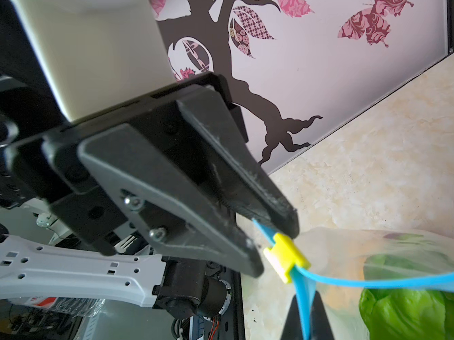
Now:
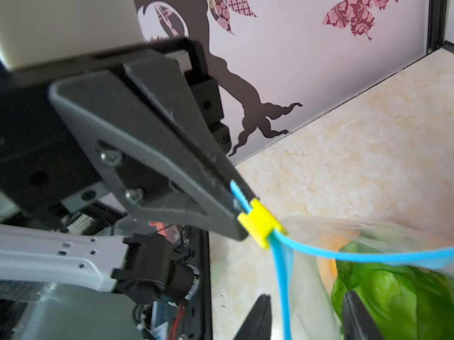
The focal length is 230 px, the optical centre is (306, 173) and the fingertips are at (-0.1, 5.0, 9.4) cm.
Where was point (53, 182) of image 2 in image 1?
[107, 216]
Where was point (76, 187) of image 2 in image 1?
[123, 220]
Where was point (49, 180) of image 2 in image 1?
[104, 214]
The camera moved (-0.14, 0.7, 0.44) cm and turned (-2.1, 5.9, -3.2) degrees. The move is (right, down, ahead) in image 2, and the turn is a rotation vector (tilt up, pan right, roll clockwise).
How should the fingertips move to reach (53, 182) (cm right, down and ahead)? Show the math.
In image 1: (107, 216)
Lens distortion: small, but non-square pixels can throw off triangulation
Depth ≈ 9.7 cm
Right of the camera = (x − centre x) × depth / focal length = (53 − 306) × 9.7 / 230 = -10.7 cm
Down from the camera = (y − centre y) × depth / focal length = (182 − 173) × 9.7 / 230 = 0.4 cm
From the fingertips = (right, down, depth) − fingertips = (-10.7, 0.4, 9.7) − (-0.1, 5.0, 9.4) = (-10.6, -4.6, 0.3) cm
Between the fingers? no
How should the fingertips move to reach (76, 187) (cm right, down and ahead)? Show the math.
In image 1: (123, 220)
Lens distortion: small, but non-square pixels can throw off triangulation
Depth ≈ 10.5 cm
Right of the camera = (x − centre x) × depth / focal length = (76 − 306) × 10.5 / 230 = -10.5 cm
Down from the camera = (y − centre y) × depth / focal length = (187 − 173) × 10.5 / 230 = 0.6 cm
From the fingertips = (right, down, depth) − fingertips = (-10.5, 0.6, 10.5) − (-0.1, 5.0, 9.4) = (-10.4, -4.4, 1.1) cm
Between the fingers? no
